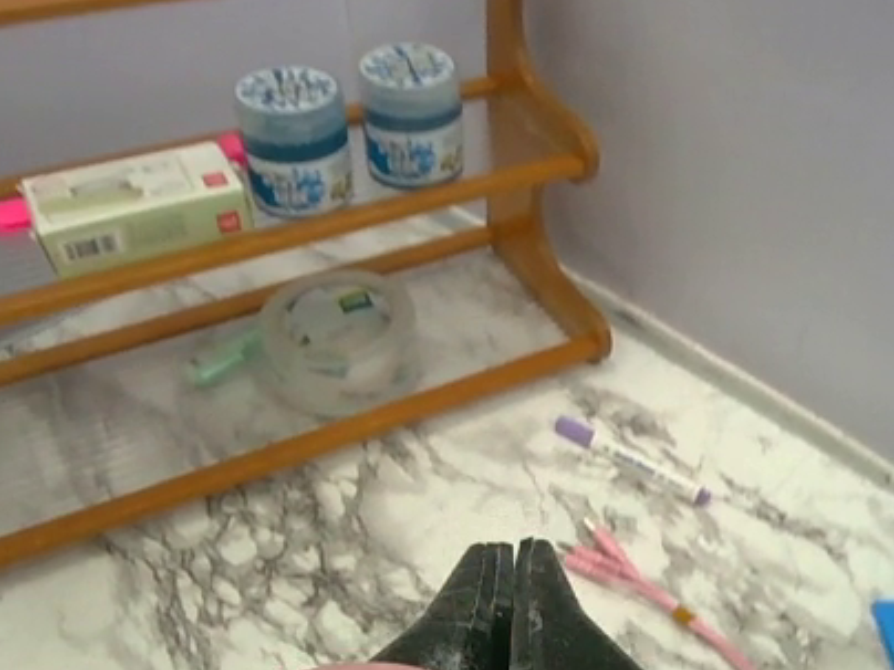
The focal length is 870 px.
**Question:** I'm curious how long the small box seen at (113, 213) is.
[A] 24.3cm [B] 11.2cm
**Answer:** B

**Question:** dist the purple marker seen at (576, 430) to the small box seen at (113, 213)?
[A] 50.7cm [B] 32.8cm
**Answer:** B

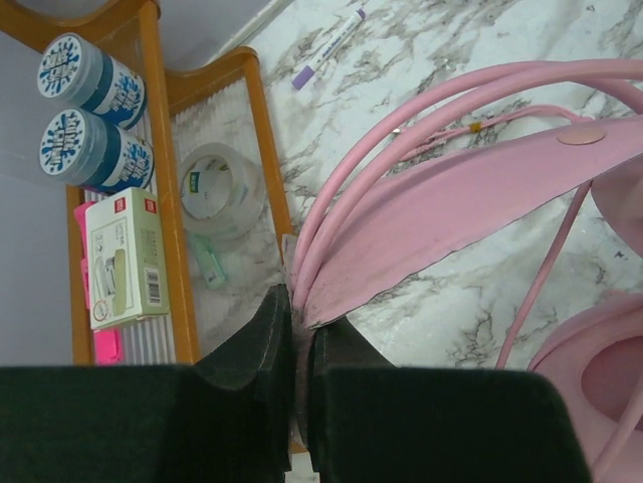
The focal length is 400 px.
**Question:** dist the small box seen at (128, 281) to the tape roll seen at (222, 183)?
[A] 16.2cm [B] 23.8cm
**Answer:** B

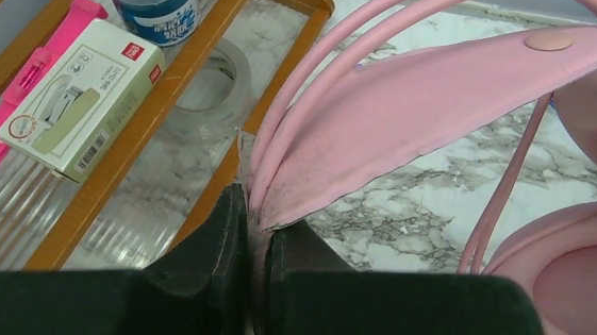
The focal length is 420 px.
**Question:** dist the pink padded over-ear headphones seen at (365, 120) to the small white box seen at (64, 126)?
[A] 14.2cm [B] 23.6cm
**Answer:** B

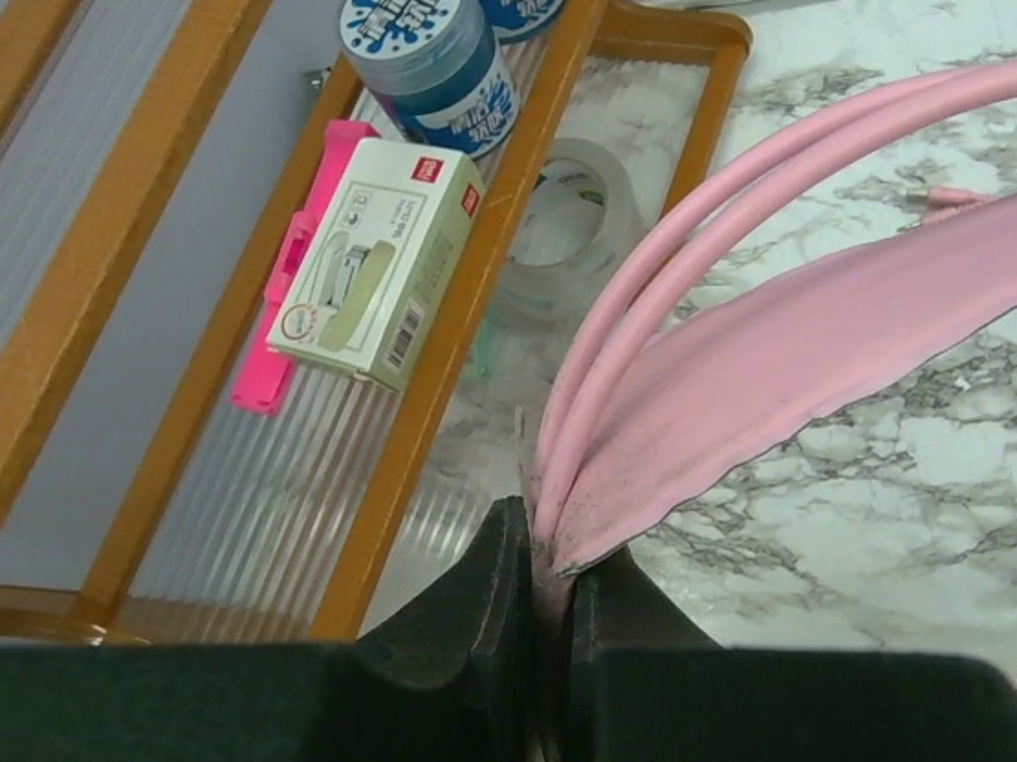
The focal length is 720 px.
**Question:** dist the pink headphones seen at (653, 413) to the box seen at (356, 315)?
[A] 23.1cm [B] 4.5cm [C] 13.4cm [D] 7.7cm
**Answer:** A

